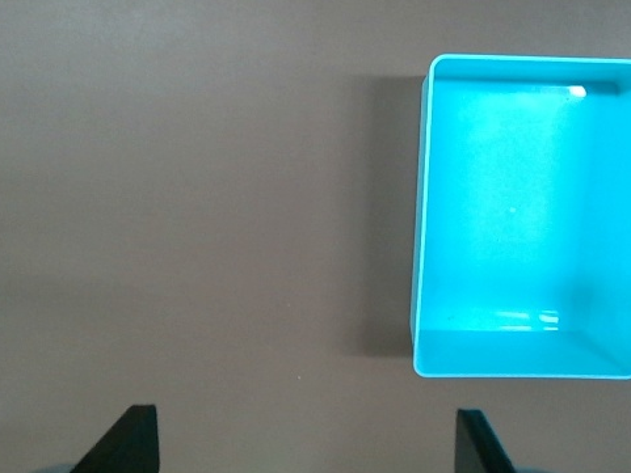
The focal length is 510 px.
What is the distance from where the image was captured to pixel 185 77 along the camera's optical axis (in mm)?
570

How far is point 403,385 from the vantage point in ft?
2.094

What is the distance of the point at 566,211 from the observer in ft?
1.898

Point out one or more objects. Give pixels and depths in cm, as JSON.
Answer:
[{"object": "bin", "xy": [533, 220], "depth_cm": 58.3}]

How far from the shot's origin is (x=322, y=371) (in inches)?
25.16

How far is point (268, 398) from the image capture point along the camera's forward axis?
0.651 metres

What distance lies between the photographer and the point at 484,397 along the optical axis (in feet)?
2.087

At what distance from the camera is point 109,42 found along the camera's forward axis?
566 millimetres

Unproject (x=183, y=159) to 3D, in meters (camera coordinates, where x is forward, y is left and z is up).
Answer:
(0.590, 0.151, 0.088)

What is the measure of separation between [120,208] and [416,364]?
0.382 meters

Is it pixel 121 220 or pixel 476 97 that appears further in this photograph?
pixel 121 220

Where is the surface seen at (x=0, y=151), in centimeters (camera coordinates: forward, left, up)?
(59.8, 36.0, 9.8)

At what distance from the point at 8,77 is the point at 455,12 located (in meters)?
0.499

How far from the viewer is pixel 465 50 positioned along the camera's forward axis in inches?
21.56

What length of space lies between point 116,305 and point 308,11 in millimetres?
414

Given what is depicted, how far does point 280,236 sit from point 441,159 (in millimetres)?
208

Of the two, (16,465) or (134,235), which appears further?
(16,465)

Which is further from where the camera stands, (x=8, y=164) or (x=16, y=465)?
(x=16, y=465)
